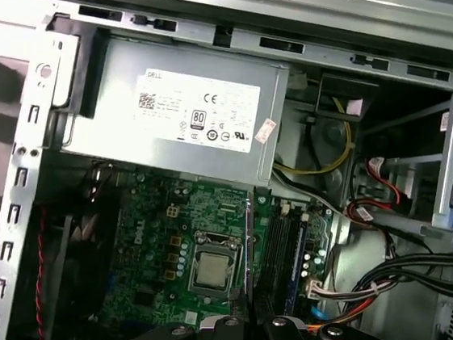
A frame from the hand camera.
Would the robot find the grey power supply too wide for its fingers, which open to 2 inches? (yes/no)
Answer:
Yes
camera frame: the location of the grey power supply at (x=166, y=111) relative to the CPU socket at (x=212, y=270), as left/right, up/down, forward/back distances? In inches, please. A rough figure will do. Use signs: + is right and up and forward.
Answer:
[-1, +6, -5]
